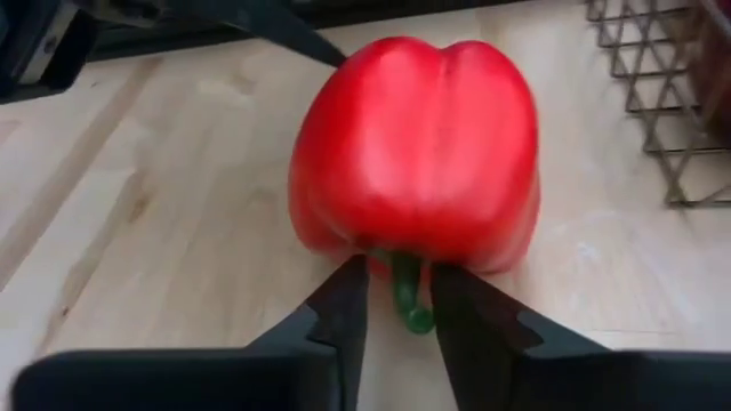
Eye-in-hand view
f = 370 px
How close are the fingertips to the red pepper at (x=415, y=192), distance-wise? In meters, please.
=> 0.027
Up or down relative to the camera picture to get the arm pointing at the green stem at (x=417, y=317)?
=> down
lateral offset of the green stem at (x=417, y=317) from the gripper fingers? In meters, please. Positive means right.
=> 0.004
